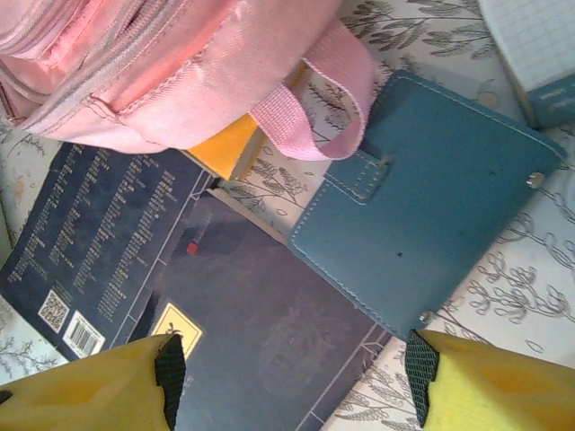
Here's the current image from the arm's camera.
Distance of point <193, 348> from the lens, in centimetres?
approx. 21.7 cm

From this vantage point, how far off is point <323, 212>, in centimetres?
approx. 17.7 cm

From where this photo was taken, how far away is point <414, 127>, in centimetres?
approx. 15.7 cm

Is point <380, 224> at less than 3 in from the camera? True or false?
false

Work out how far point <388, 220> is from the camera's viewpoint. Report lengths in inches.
approx. 6.4 in

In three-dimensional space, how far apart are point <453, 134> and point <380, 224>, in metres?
approx. 0.050 m

